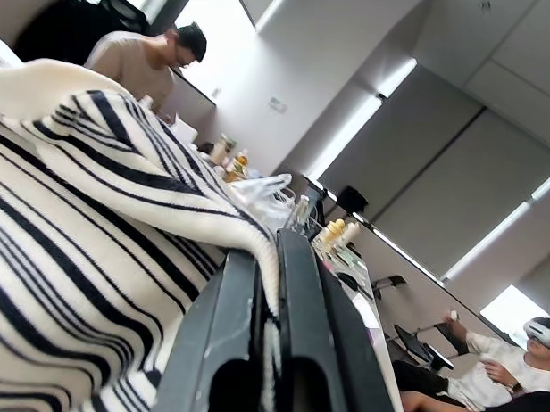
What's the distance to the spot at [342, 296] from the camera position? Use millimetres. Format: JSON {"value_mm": 65}
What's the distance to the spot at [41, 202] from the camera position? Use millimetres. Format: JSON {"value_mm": 96}
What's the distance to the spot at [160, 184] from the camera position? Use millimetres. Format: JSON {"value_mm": 87}
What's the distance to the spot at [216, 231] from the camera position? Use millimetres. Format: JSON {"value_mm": 76}
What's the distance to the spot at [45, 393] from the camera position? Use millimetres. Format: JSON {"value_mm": 94}
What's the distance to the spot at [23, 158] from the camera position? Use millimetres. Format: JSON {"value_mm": 99}
